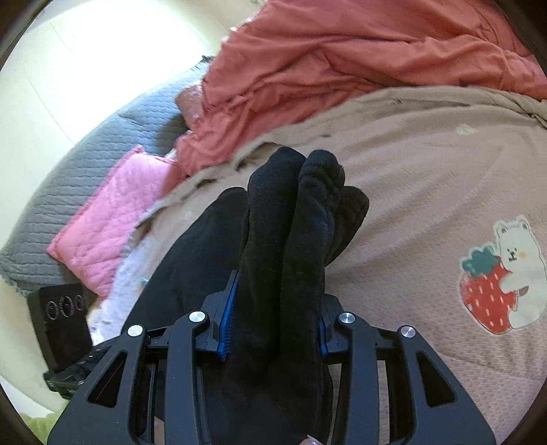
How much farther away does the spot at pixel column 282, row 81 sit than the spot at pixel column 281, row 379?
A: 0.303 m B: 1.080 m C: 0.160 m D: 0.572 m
A

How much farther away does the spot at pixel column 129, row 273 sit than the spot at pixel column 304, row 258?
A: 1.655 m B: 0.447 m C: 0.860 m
B

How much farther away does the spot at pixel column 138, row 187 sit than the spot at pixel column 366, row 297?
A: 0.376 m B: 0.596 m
B

